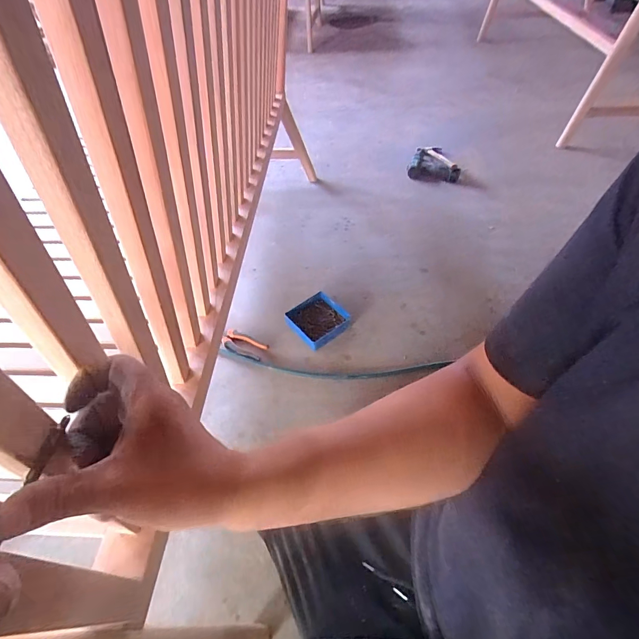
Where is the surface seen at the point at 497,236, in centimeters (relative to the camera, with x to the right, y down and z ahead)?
(60.1, -28.0, 122.5)

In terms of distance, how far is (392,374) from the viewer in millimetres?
925

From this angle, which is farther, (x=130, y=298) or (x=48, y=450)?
(x=130, y=298)

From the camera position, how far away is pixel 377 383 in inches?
36.19

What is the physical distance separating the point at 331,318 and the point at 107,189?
78.2cm

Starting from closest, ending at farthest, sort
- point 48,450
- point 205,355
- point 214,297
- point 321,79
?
1. point 48,450
2. point 205,355
3. point 214,297
4. point 321,79

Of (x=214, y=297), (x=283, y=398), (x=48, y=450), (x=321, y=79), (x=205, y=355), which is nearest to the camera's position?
(x=48, y=450)

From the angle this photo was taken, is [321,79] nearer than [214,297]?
No

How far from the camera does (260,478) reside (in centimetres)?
24.2

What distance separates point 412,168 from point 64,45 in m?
1.410

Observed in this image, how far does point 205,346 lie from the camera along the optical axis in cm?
58.5

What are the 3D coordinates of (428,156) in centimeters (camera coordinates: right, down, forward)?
(45.8, -68.8, 153.2)

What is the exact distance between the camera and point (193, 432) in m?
0.251

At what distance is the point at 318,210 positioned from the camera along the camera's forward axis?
4.711 feet

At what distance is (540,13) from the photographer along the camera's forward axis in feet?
6.510

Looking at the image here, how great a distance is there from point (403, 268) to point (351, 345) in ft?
1.187

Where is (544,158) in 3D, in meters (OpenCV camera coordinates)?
(0.899, -0.642, 1.453)

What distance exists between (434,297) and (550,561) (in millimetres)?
882

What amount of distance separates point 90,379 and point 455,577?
0.338 meters

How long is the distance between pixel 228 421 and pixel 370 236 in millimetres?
801

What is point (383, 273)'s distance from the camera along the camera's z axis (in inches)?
46.24

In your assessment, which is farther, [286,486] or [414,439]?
[414,439]

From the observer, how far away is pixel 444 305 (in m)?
1.049
